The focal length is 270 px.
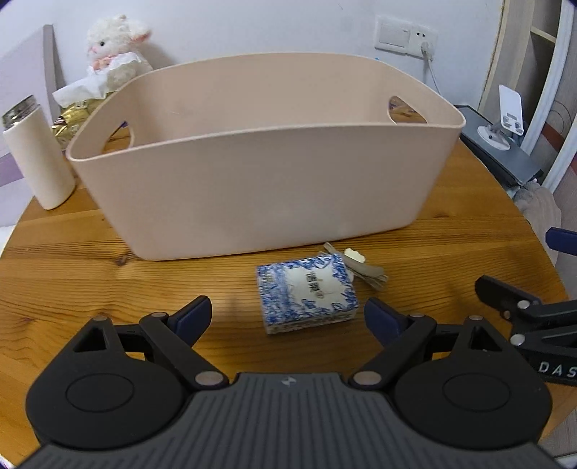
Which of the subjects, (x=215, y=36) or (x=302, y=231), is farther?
(x=215, y=36)

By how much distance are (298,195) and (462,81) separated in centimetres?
76.4

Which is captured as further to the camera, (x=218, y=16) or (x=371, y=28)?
(x=371, y=28)

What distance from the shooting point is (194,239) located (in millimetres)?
190

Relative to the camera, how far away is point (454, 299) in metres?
0.195

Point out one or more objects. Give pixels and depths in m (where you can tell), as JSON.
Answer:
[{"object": "blue-and-white patterned tissue pack", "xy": [306, 292], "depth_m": 0.178}, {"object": "warm brown wooden table", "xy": [72, 259], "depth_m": 0.214}, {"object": "large beige plastic basket", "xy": [267, 173], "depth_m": 0.149}, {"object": "white plush lamb", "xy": [117, 51], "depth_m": 0.350}, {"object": "white insulated bottle", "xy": [36, 159]}]

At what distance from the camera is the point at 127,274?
0.208 meters

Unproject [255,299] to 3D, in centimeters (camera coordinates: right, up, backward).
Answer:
(-2.5, -4.8, -19.9)

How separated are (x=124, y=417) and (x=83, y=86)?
0.530 m

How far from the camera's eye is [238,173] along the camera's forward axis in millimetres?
145

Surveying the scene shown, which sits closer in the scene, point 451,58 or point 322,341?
point 322,341

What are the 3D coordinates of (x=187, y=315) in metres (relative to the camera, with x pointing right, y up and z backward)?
(-0.045, -0.035, -0.111)

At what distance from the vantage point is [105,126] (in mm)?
185

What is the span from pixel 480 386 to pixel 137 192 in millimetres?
181

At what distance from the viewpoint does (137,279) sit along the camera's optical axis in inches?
8.08

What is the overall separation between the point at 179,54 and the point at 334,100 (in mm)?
420

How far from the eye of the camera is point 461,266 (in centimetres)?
21.8

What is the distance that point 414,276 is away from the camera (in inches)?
8.35
